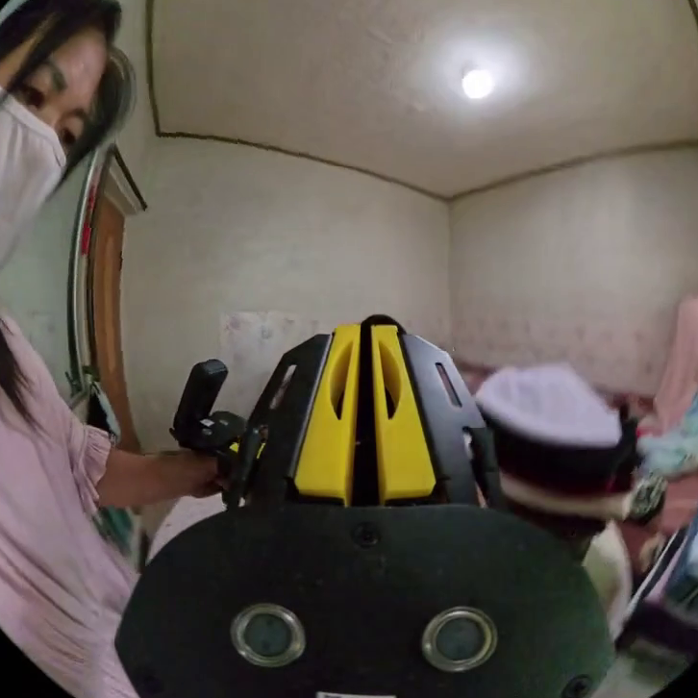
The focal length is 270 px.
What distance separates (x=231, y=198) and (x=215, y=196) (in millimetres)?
168

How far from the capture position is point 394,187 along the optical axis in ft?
10.278

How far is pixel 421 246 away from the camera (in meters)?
3.434

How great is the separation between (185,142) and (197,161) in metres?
0.253

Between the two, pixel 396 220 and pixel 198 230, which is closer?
pixel 198 230

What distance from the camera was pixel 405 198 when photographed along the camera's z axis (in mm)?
3222

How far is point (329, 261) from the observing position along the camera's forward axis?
296.5cm

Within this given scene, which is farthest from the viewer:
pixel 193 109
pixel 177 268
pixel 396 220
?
pixel 396 220

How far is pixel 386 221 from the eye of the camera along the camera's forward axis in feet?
10.408

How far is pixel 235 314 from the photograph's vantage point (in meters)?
2.649

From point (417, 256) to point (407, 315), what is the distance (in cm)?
83.2

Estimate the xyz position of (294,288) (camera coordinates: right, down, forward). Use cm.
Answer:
(-59.8, -64.7, 286.0)

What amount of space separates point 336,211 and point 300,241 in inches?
23.33

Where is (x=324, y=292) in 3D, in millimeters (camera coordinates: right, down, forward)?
(-282, -632, 2999)

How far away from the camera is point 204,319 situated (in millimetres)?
2529

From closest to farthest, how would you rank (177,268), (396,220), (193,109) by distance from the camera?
(193,109) < (177,268) < (396,220)

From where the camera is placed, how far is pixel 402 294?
3.427 m

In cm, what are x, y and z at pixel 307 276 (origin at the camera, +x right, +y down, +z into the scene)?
(-46.9, -79.5, 289.2)

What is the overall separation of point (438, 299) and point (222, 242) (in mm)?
2899

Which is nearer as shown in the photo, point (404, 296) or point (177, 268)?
point (177, 268)

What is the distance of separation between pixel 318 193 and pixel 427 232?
5.273 feet

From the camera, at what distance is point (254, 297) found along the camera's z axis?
8.862 feet

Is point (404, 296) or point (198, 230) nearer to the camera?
point (198, 230)
